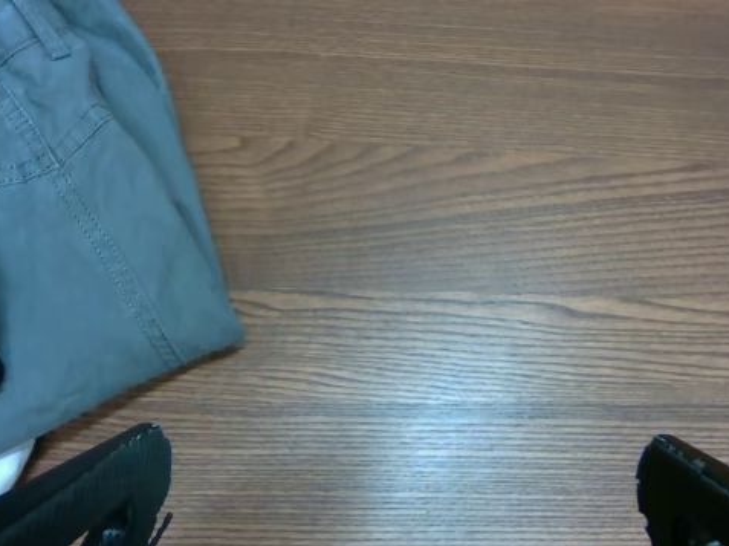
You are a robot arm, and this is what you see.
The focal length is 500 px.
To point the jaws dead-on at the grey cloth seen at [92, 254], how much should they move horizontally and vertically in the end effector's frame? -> left 16.1 centimeters; down 2.9 centimeters
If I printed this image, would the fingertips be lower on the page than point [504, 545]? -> no
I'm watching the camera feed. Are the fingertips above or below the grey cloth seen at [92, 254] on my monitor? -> below
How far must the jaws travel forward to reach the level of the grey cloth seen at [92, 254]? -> 16.0 centimeters
